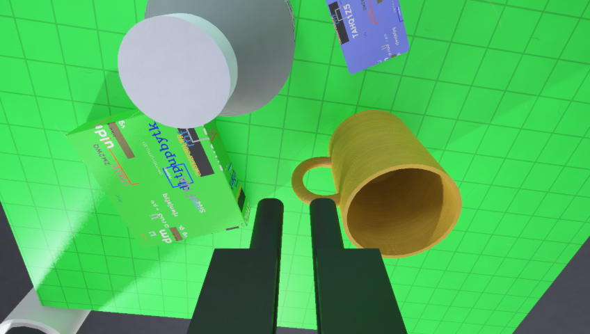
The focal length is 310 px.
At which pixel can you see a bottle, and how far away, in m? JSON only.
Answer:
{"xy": [202, 62], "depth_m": 0.082}

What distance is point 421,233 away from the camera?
0.804 feet

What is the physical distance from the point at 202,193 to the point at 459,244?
12.06 inches

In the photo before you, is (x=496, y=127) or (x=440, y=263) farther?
(x=440, y=263)

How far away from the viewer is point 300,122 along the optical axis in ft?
0.98

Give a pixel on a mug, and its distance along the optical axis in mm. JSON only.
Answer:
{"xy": [392, 197], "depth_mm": 296}

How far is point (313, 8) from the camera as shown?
0.821 ft

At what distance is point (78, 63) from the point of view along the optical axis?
270mm

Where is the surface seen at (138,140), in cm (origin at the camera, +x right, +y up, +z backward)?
(-13.8, 2.4, -27.3)

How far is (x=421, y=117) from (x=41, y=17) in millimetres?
340

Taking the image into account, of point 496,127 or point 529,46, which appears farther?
point 496,127

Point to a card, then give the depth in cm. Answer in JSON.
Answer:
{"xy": [368, 31], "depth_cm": 25.8}

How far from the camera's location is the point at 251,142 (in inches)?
12.11

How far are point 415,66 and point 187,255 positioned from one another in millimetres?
329

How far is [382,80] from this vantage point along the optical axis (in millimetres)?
278

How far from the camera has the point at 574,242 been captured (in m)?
0.37

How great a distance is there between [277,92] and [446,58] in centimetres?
19.7

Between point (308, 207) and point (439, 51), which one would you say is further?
point (308, 207)

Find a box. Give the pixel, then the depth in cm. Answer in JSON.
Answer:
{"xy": [163, 177], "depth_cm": 29.1}

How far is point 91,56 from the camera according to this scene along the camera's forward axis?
0.877 ft

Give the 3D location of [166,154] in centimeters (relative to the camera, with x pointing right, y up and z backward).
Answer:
(-11.6, 1.1, -28.0)
